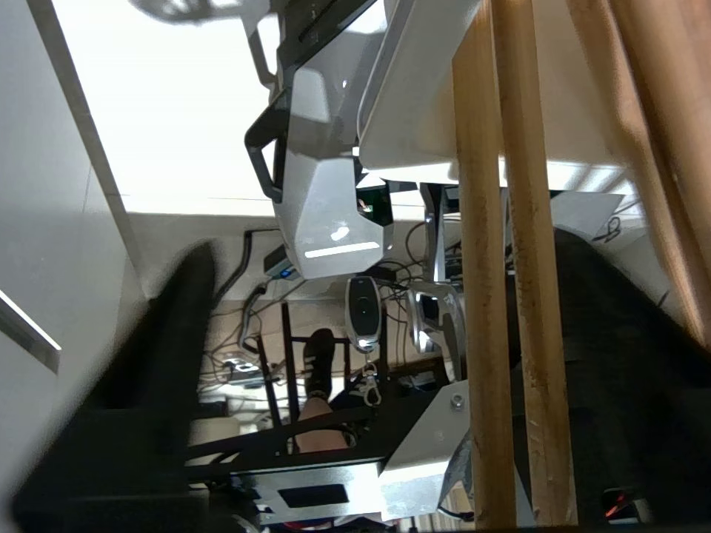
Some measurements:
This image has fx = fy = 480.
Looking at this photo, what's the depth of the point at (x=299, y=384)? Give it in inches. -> 66.5 inches
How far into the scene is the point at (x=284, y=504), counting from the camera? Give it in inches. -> 15.8 inches
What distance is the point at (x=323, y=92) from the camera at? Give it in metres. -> 0.531 metres
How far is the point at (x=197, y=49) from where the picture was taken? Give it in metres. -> 0.731 metres
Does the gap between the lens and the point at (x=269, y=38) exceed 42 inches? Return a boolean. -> false
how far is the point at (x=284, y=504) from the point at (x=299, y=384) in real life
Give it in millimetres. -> 1313 millimetres
